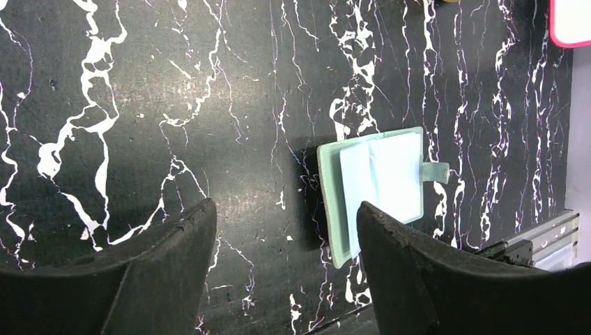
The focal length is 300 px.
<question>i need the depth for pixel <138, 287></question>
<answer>Roughly 2.9 inches</answer>
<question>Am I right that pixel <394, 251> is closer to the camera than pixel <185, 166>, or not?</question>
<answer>Yes</answer>
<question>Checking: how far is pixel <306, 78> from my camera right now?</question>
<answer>Roughly 10.2 inches</answer>
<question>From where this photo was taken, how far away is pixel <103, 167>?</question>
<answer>Roughly 7.5 inches</answer>
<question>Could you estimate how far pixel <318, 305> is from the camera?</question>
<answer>Roughly 11.3 inches</answer>
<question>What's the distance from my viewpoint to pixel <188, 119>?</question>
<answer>Roughly 8.4 inches</answer>
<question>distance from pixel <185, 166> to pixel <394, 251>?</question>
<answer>Roughly 6.4 inches</answer>
